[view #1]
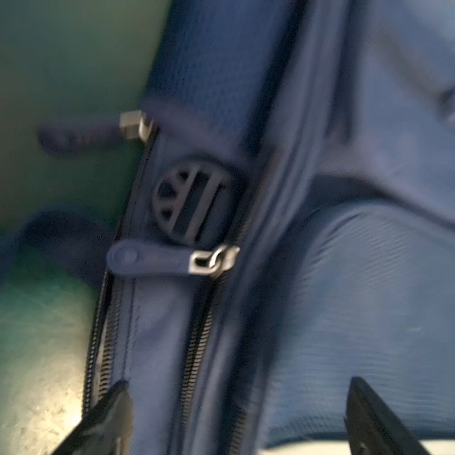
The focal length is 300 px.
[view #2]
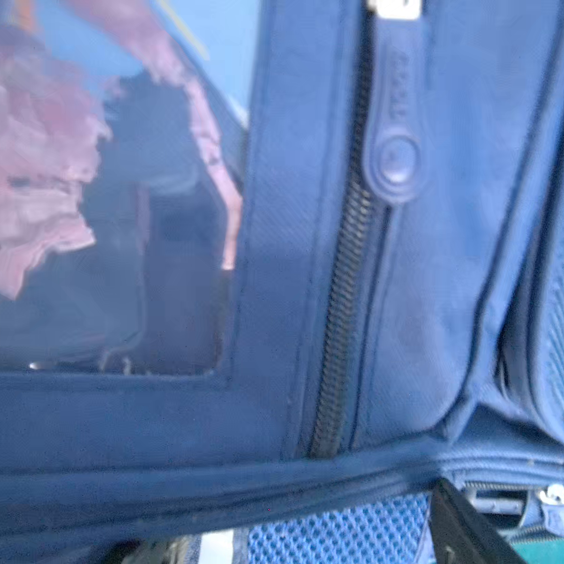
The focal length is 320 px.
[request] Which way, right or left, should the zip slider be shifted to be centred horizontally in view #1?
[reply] right
